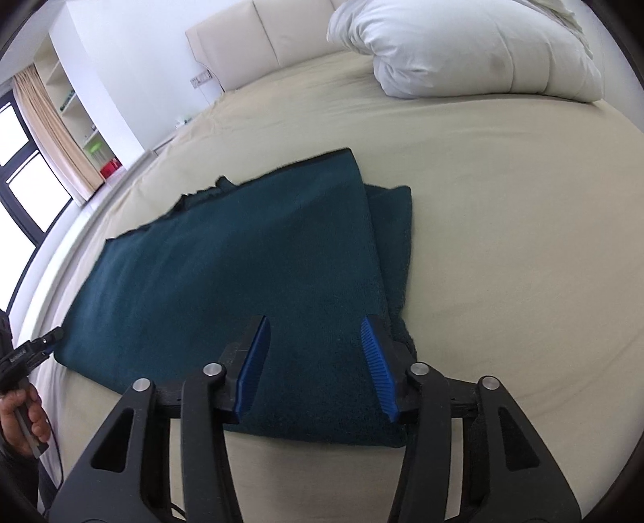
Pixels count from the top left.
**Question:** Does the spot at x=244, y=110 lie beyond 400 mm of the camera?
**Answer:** yes

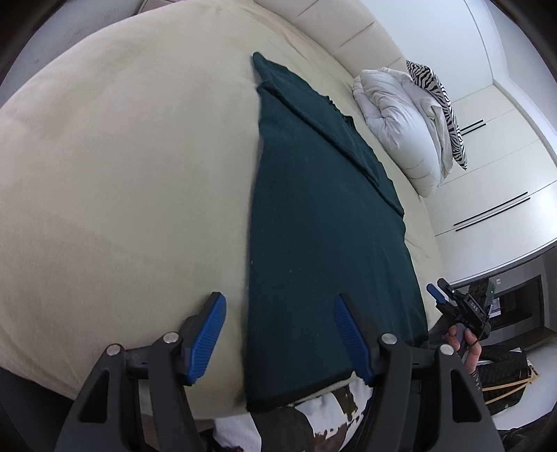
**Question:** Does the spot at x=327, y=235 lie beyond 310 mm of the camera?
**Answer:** no

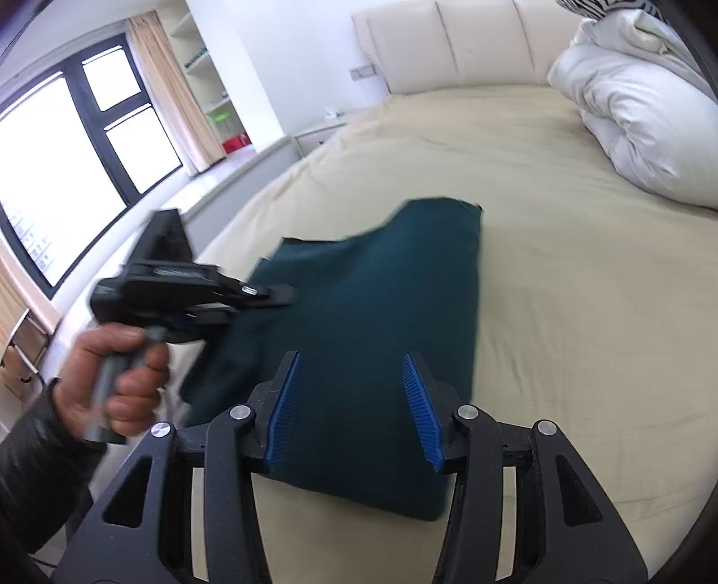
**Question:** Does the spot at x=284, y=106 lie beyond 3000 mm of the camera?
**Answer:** no

